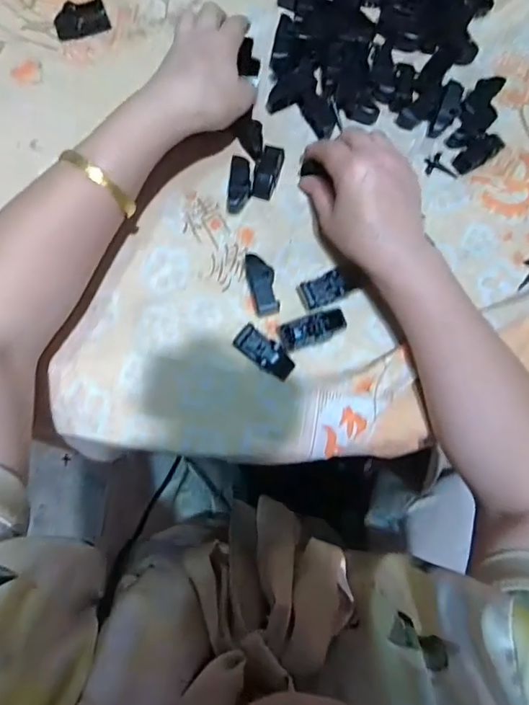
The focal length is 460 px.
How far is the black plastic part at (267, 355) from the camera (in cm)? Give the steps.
Edges: (240, 331), (290, 373)
Physical size ≈ 5.1 cm
Apparent size = √((290 − 240)² + (373 − 331)²) = 65 px
Depth = focal length × physical size ÷ apparent size = 460 × 5.1 ÷ 65 = 36.1 cm
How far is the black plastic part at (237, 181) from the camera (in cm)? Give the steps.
Edges: (240, 156), (237, 213)
Physical size ≈ 4.7 cm
Apparent size = √((240 − 237)² + (213 − 156)²) = 57 px
Depth = focal length × physical size ÷ apparent size = 460 × 4.7 ÷ 57 = 37.9 cm
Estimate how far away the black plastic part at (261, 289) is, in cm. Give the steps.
Edges: (254, 254), (265, 316)
Physical size ≈ 5.0 cm
Apparent size = √((265 − 254)² + (316 − 254)²) = 63 px
Depth = focal length × physical size ÷ apparent size = 460 × 5.0 ÷ 63 = 36.5 cm
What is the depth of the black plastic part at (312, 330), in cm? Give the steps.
Edges: (280, 340), (345, 318)
Physical size ≈ 5.3 cm
Apparent size = √((345 − 280)² + (340 − 318)²) = 69 px
Depth = focal length × physical size ÷ apparent size = 460 × 5.3 ÷ 69 = 35.3 cm
